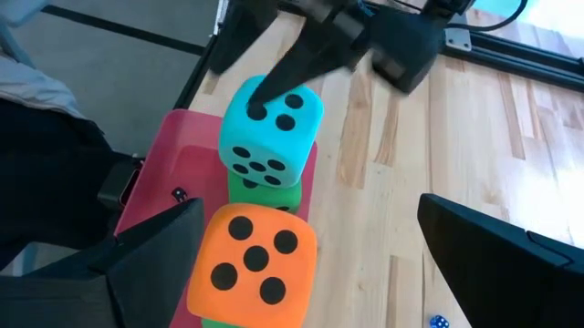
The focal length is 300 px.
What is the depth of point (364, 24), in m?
0.175
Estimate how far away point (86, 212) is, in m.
0.507
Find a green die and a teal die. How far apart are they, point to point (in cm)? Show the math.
Green die: at (280, 199), depth ≈ 31.0 cm
Teal die: at (268, 130), depth ≈ 24.6 cm
Difference in the image plane ≈ 6.5 cm
Depth difference = 31.0 - 24.6 = 6.4 cm
Distance = sqrt(difference in the image plane^2 + depth difference^2) = sqrt(6.5^2 + 6.4^2) = 9.1 cm
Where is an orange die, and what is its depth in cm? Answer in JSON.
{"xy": [250, 286], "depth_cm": 19.0}
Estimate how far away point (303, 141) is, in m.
0.250
